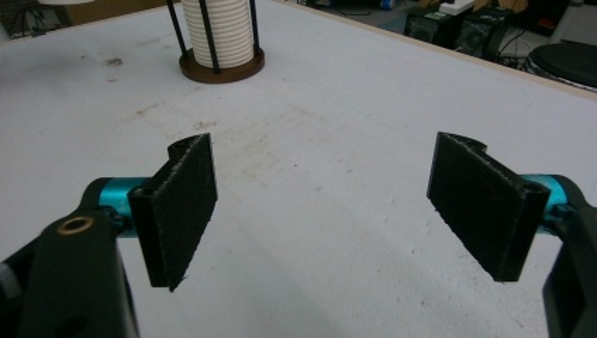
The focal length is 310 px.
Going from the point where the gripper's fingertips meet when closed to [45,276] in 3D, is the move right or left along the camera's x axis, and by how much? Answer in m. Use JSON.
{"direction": "left", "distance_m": 0.053}

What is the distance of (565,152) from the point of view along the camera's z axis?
263 mm

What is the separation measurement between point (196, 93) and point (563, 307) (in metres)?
0.342

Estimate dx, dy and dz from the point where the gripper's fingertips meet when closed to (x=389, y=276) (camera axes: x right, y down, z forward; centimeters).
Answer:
(4.6, 5.6, 6.9)

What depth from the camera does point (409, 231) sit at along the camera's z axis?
205mm

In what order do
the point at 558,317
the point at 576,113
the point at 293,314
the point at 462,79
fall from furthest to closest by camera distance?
the point at 462,79, the point at 576,113, the point at 293,314, the point at 558,317

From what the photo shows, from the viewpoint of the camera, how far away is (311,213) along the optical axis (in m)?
0.217

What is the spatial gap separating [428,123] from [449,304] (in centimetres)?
18.1

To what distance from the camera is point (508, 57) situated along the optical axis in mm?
1674

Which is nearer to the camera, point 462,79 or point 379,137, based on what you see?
point 379,137

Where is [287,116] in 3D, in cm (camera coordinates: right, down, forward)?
(-0.9, -5.3, 30.6)

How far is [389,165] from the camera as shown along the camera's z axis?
25.3 centimetres

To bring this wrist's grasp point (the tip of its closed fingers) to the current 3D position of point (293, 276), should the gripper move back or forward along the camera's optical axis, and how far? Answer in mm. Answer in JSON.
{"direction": "forward", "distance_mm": 70}

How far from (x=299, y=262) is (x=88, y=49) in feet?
1.453

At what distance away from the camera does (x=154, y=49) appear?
42.8 cm

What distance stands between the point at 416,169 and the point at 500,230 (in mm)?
177

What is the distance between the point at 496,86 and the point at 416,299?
29.2 centimetres

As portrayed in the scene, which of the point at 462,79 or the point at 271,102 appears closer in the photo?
the point at 271,102

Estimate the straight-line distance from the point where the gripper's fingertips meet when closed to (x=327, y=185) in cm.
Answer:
12.5

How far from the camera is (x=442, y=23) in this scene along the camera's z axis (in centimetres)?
140.2

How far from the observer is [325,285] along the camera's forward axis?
178 millimetres

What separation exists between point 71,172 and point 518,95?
17.55 inches

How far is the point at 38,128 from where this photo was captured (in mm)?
292

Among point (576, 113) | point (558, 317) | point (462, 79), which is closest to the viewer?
point (558, 317)

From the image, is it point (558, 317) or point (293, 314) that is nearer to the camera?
point (558, 317)

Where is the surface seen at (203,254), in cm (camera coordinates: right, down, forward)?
(-6.0, 5.4, 19.4)

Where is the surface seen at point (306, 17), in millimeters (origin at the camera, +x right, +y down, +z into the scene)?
(15, -265, 530)
